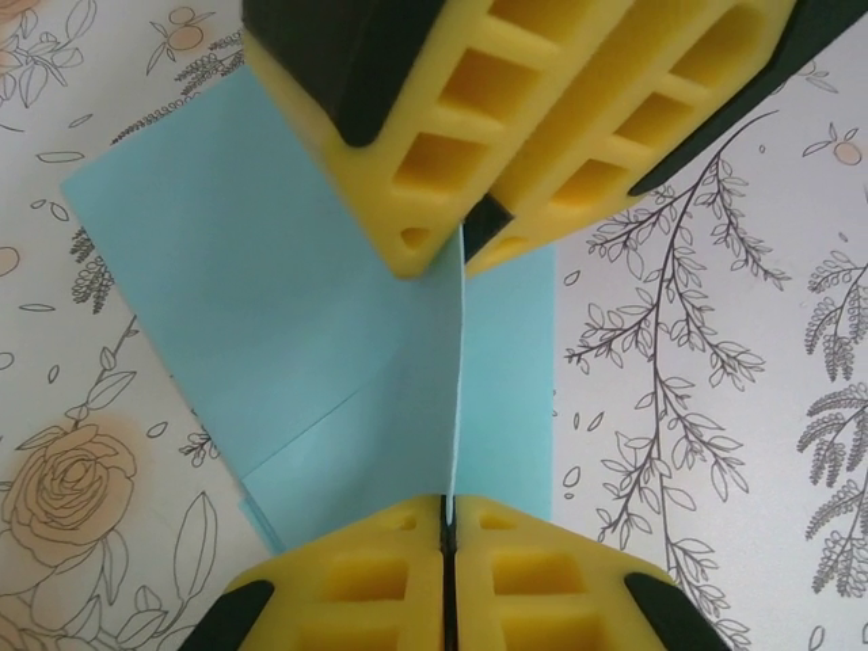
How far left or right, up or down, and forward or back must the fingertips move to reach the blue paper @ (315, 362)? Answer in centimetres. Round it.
3 left; 1 up; 4 forward
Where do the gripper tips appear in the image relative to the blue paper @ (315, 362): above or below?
below
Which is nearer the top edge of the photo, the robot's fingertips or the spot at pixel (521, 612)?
the robot's fingertips
